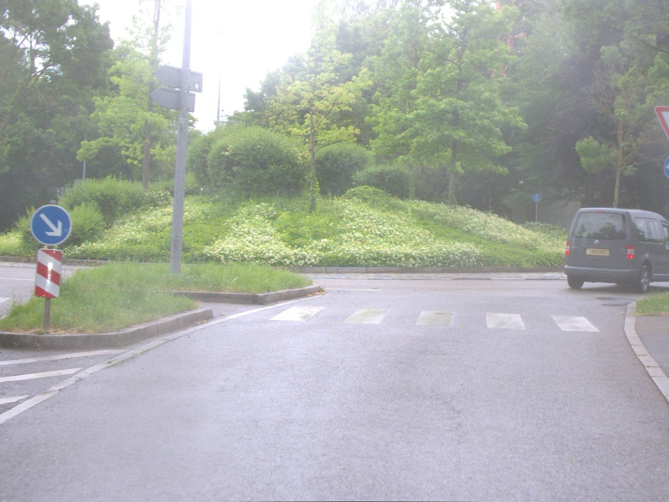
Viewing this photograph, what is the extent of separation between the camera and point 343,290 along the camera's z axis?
2898 centimetres

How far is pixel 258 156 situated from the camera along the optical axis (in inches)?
1610

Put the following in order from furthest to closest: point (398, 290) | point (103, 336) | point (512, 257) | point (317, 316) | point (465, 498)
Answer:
point (512, 257) > point (398, 290) > point (317, 316) > point (103, 336) > point (465, 498)

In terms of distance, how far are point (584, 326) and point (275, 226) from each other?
17373 millimetres

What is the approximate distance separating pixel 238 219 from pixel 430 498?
31.6m

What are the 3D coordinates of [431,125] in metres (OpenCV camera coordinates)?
(2.93, -3.76, 43.27)

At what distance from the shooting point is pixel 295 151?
41.3 metres

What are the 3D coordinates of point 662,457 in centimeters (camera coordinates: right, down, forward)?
(222, 138, 967)

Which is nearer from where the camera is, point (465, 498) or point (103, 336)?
point (465, 498)

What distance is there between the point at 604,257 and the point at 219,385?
741 inches

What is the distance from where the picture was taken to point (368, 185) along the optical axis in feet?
148

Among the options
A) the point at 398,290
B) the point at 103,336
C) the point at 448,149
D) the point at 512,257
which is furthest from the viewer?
the point at 448,149

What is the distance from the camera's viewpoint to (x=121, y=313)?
56.7 feet

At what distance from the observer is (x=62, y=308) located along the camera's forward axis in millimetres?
17498

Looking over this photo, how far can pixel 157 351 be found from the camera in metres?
15.6

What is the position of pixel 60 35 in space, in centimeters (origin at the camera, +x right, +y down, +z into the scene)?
(-1129, -882, 5922)

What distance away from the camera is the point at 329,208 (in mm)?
39414

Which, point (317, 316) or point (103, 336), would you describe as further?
point (317, 316)

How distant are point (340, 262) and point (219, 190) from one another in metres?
7.79

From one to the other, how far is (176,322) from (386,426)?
730 centimetres

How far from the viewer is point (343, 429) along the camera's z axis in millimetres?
10741

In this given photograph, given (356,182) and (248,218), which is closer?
(248,218)

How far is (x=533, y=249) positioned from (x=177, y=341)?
23.7 metres
